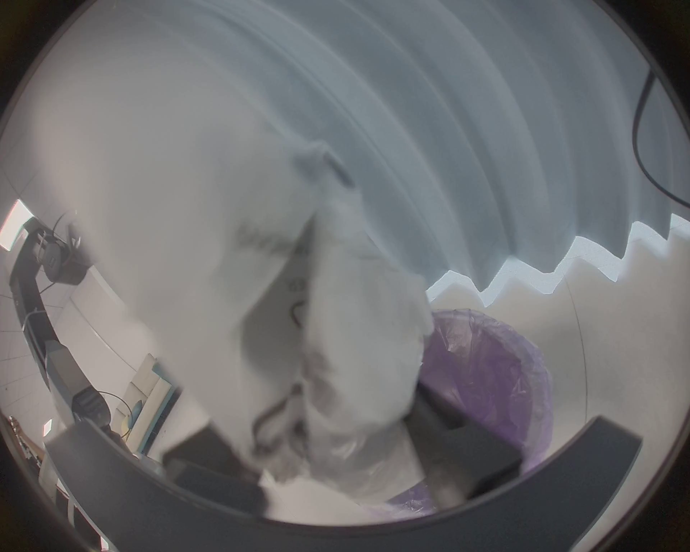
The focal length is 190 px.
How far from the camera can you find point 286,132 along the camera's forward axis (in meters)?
0.327

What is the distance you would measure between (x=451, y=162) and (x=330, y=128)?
0.259m

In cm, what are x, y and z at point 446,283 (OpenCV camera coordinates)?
(31.8, 2.5, 53.7)

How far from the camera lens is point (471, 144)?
26.4 cm

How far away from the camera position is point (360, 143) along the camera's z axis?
1.172 feet

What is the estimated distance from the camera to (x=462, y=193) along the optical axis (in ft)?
0.997

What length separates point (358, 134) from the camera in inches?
13.64

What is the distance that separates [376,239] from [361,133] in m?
0.250

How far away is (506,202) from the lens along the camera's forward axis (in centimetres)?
30.2

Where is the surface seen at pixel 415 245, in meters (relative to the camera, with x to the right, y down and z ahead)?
(0.191, -0.080, 0.481)

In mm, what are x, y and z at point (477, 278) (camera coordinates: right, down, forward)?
(318, 6, 389)

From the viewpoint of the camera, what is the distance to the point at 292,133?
0.330 m

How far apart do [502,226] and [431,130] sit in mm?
286

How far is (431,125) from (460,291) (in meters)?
0.435

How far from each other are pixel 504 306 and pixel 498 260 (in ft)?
0.384

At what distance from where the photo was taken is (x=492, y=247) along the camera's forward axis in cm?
36.8

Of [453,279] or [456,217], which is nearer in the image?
[456,217]

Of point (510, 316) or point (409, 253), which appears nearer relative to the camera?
point (510, 316)

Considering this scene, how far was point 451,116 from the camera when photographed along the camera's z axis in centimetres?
23.8

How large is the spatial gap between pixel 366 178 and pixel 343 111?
0.157m
